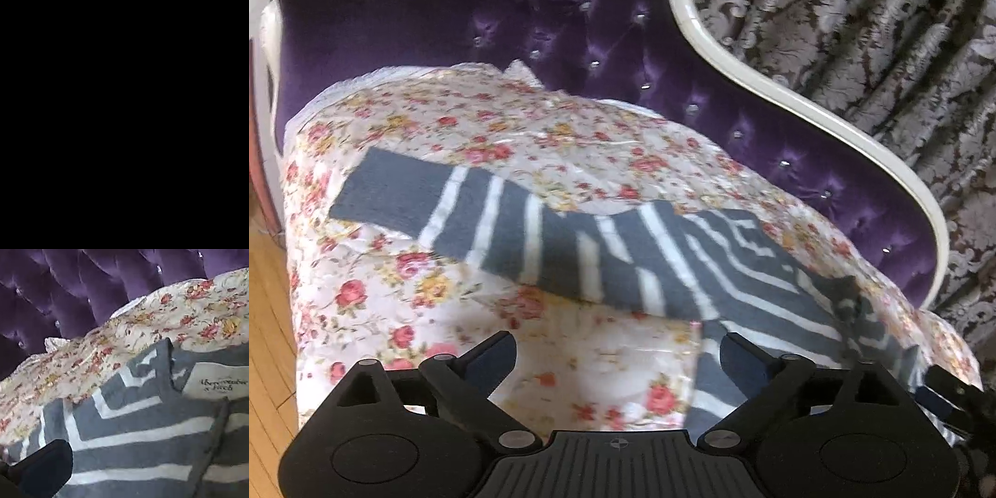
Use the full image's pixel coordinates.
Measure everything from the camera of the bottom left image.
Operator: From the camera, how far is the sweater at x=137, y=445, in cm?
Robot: About 27.3 centimetres.
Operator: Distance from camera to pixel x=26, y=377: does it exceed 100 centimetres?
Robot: No.
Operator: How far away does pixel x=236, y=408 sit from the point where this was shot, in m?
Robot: About 0.230 metres.
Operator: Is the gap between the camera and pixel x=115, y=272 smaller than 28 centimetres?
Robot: No.
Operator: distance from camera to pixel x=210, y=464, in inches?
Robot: About 8.3 inches.
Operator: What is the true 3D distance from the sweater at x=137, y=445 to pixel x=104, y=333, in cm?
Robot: About 36.7 centimetres.
